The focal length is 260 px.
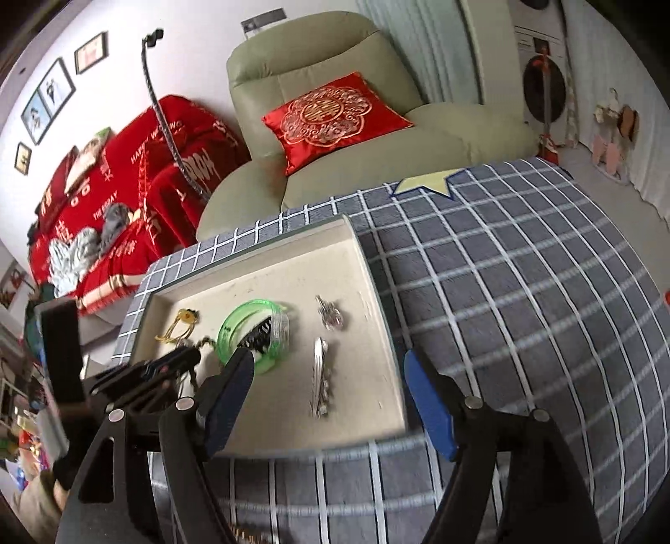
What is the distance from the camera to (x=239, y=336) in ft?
0.78

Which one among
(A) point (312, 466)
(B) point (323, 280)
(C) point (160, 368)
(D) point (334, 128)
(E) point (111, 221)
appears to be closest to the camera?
(A) point (312, 466)

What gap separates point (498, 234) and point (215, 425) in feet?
0.91

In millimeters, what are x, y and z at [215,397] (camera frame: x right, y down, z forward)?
(-38, 38, 75)

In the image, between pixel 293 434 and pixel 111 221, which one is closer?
pixel 293 434

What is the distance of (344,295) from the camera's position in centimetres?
23.6

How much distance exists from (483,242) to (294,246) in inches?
7.88

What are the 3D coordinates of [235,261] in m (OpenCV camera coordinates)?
(-0.106, -0.029, 0.285)

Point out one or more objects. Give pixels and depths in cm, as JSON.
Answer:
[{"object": "grey grid-patterned cloth", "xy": [524, 272], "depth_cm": 18.5}]

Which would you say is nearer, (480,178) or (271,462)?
(271,462)

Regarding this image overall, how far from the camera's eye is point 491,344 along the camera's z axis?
16.3 cm

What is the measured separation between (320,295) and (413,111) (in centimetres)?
88.8

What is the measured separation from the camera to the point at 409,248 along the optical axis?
248 mm

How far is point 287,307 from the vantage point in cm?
24.8

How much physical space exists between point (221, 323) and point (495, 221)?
0.32 m

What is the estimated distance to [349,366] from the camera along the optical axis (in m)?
0.19

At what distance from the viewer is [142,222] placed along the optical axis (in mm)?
866

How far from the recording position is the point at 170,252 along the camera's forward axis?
2.607 ft
